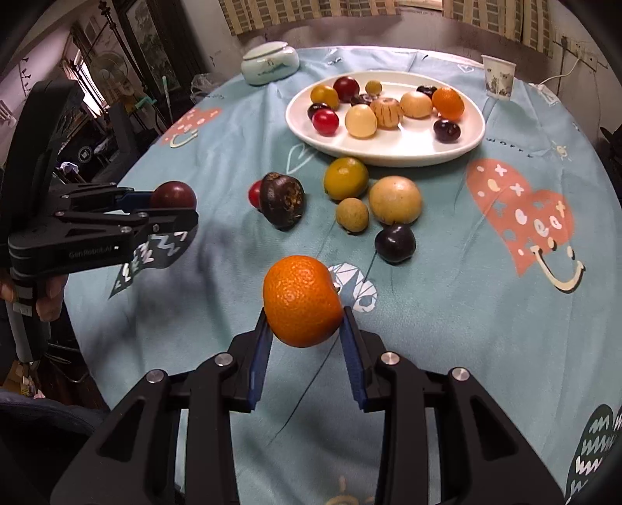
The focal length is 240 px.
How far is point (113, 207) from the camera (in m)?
0.15
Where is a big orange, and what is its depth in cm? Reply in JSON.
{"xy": [301, 298], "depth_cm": 9.6}
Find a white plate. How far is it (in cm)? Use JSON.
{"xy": [413, 144], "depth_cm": 22.8}
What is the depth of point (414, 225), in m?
0.19
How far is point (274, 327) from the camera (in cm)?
10.1
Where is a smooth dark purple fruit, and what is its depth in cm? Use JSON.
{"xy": [396, 244], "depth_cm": 16.5}
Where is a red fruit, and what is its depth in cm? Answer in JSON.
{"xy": [325, 120], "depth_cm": 24.6}
